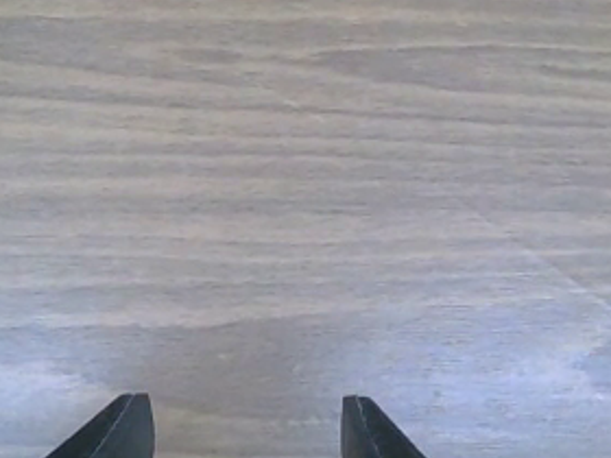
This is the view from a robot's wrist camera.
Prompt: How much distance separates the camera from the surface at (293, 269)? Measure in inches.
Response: 10.3 in

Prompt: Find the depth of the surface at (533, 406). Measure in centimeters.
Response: 26.5 cm

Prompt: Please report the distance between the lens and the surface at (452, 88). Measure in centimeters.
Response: 28.1 cm

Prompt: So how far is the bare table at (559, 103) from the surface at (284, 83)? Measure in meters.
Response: 0.091 m

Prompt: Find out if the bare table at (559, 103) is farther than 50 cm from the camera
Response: no

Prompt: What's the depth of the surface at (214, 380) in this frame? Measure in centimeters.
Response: 25.0 cm

